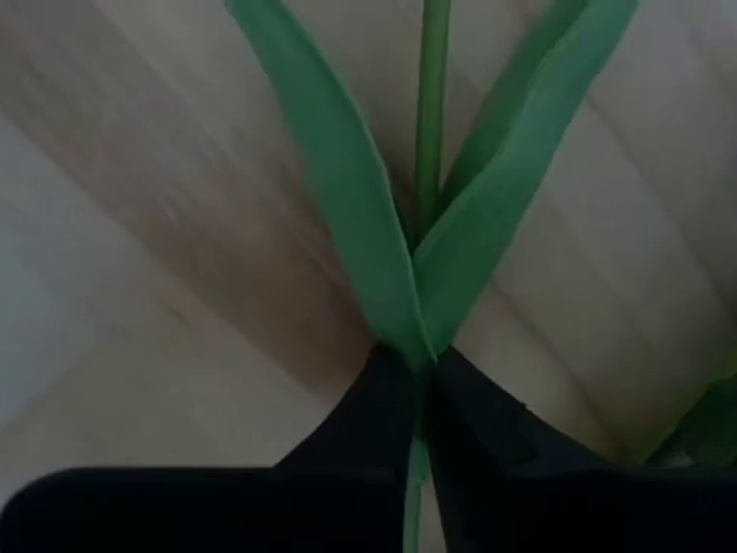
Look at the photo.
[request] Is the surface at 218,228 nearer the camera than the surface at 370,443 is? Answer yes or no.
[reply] no
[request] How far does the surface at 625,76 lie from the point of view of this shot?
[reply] 95 millimetres
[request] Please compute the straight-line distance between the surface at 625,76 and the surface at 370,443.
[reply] 83 millimetres
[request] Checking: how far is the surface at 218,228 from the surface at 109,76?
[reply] 34 millimetres
